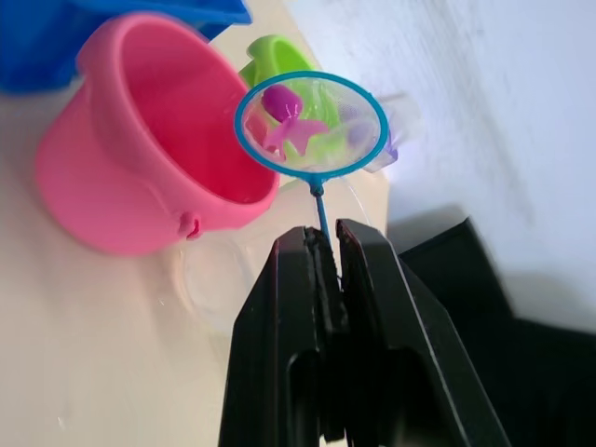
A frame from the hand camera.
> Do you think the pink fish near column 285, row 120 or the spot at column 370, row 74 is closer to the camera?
The pink fish near column 285, row 120.
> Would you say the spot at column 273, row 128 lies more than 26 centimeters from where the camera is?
No.
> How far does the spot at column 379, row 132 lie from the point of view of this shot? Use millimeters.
179 millimeters.
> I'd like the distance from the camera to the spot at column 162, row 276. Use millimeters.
247 millimeters.
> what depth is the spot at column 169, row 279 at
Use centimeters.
25.1 centimeters.
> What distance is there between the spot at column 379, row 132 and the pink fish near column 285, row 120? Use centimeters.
4.7 centimeters.
